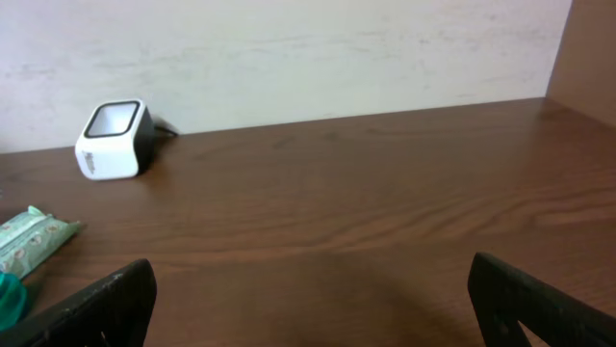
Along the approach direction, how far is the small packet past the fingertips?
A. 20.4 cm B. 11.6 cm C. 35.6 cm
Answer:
A. 20.4 cm
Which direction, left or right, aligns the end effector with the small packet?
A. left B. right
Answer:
A. left
